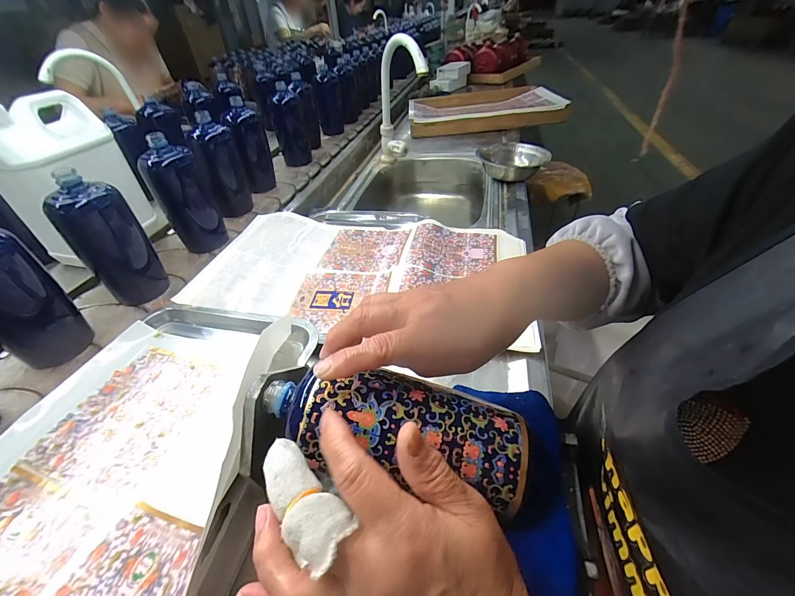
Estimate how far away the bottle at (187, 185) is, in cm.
59.3
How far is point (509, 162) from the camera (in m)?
0.773
